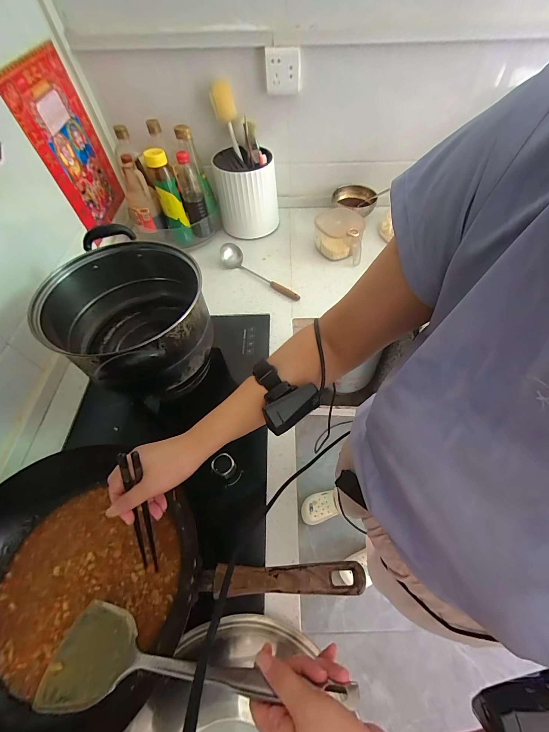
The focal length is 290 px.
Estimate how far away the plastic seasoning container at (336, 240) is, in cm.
91.8
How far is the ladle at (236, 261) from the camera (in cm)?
87.3
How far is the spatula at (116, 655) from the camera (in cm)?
29.0
